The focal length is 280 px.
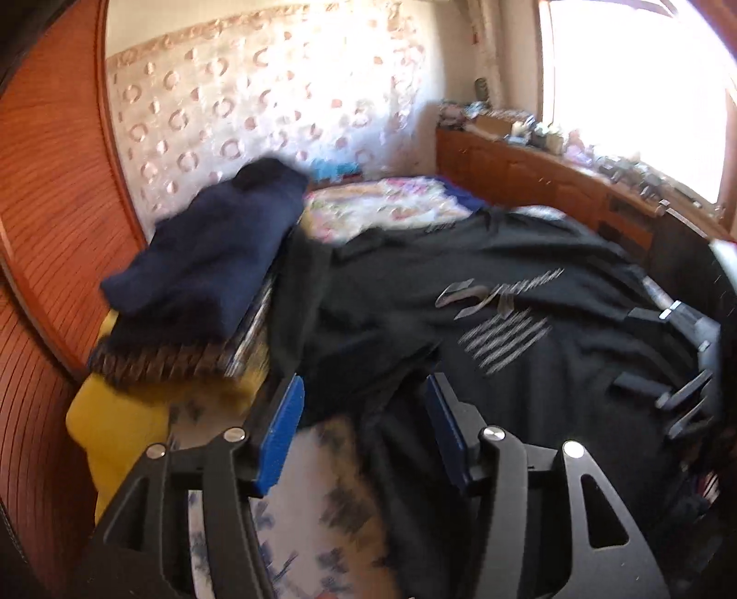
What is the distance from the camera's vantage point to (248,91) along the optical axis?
1315 millimetres

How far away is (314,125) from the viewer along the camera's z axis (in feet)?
5.389

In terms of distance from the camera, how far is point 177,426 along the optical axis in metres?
0.187

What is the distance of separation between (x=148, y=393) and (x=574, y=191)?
1656 mm

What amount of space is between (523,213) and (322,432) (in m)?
0.472

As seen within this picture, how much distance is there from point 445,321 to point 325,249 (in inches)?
5.20

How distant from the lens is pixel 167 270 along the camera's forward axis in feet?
0.621

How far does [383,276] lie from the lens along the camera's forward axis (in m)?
0.314

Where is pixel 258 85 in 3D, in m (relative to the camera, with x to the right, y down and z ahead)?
(-0.695, -1.431, 1.312)

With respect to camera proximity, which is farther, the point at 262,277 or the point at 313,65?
the point at 313,65

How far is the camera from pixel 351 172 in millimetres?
1809

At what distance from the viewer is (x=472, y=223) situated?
409mm

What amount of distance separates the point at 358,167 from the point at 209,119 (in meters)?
1.114

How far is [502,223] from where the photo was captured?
16.09 inches

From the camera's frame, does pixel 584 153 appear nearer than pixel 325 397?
No

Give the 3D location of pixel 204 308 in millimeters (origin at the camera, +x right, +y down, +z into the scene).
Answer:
(-103, 1, 159)

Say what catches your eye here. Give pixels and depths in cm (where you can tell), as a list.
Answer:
- yellow cushion [120,429]
- navy garment [207,258]: 19.1 cm

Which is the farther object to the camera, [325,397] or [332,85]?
[332,85]
